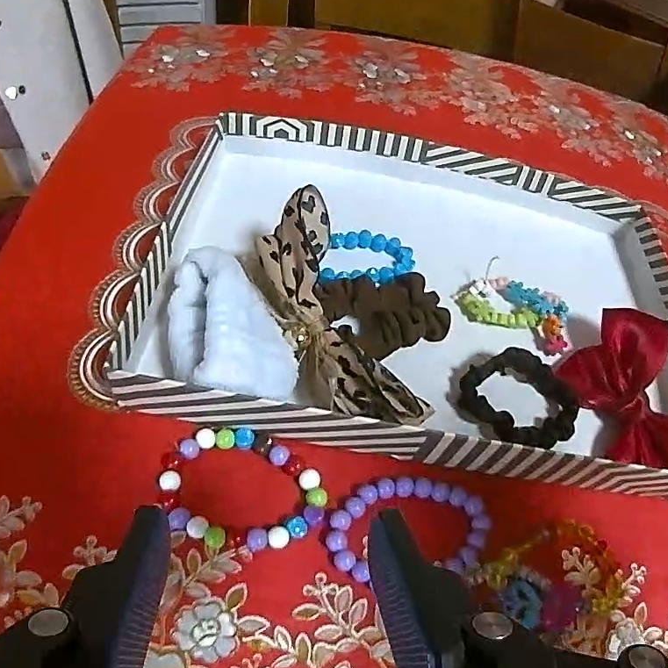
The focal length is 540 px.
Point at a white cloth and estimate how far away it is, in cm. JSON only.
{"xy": [226, 341], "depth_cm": 23.0}
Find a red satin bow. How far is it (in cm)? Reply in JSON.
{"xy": [612, 373], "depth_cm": 26.2}
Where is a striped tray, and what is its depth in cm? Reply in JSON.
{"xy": [133, 389], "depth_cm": 24.1}
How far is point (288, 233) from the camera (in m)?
0.274
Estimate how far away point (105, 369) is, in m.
0.233
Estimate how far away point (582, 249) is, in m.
0.339
